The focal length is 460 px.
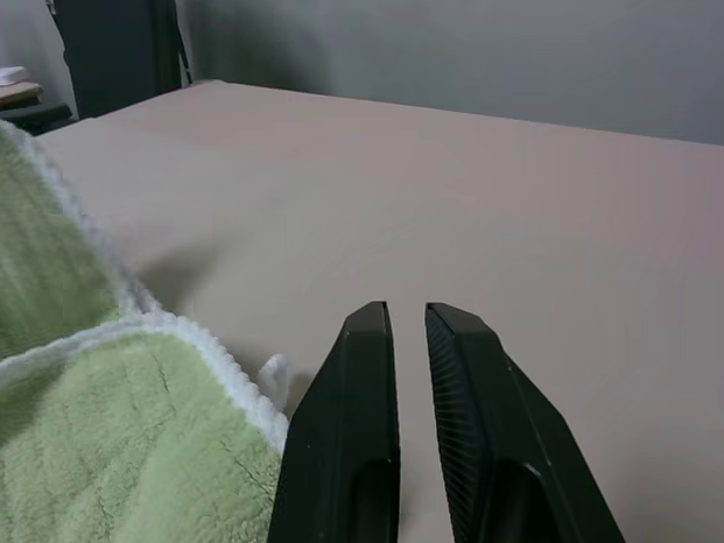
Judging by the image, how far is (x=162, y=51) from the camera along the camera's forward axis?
813 mm

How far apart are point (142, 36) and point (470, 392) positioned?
96.6cm

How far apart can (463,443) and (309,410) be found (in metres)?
0.023

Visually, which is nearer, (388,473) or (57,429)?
(388,473)

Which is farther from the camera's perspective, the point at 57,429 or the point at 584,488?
the point at 57,429

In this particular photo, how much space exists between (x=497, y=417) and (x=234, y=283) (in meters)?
0.216

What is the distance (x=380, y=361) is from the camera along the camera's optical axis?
71 millimetres

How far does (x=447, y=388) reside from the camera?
7.5 centimetres

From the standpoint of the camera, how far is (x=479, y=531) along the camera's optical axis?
63 millimetres

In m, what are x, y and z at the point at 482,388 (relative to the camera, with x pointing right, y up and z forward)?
(0.017, -0.017, 0.067)

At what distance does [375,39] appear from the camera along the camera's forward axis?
0.836 metres

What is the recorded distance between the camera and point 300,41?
2.843ft

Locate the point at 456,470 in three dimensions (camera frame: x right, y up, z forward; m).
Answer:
(0.014, -0.029, 0.068)

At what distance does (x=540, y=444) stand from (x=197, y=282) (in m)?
0.230

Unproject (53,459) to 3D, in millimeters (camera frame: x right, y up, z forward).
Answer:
(-95, -58, 139)

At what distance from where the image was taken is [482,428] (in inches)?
2.45

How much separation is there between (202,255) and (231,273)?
0.114 feet

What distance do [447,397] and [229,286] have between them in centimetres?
20.4

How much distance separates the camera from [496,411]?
0.209 ft

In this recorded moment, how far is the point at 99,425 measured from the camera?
147 mm
